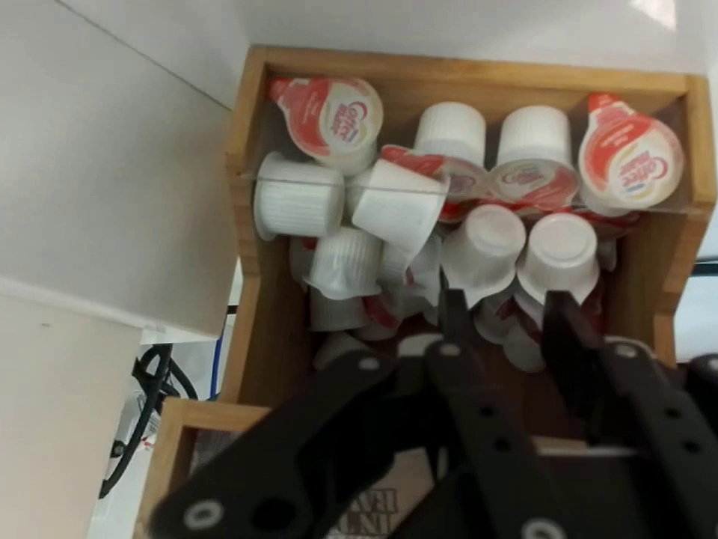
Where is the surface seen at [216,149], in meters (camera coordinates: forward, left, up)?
(0.245, 0.061, 0.052)

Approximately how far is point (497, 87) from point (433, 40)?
1.11 inches

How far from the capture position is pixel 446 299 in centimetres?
15.7

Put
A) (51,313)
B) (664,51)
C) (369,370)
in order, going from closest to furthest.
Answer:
(369,370) < (664,51) < (51,313)

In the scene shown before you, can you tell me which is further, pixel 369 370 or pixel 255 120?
pixel 255 120

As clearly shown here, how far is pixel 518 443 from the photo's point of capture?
87mm

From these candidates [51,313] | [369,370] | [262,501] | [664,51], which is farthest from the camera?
[51,313]

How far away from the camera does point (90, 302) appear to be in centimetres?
19.7

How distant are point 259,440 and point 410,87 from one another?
0.477ft

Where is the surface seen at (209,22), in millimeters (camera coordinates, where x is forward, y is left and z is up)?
(203, 53, 89)

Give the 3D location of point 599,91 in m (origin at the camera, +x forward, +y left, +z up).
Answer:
(0.191, -0.086, 0.064)

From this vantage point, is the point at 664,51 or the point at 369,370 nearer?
the point at 369,370

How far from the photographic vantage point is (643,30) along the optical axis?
17.2 centimetres

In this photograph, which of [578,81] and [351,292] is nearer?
[578,81]

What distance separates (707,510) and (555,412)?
214mm

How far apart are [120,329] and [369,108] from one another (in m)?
0.129

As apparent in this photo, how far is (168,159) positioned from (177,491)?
0.549 ft

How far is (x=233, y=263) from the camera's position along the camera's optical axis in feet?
0.805

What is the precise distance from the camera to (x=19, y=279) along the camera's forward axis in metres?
0.182

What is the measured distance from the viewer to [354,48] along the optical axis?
0.203 metres

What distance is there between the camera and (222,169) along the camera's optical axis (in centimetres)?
24.7

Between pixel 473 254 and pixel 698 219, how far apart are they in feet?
0.269

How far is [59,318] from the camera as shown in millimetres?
208
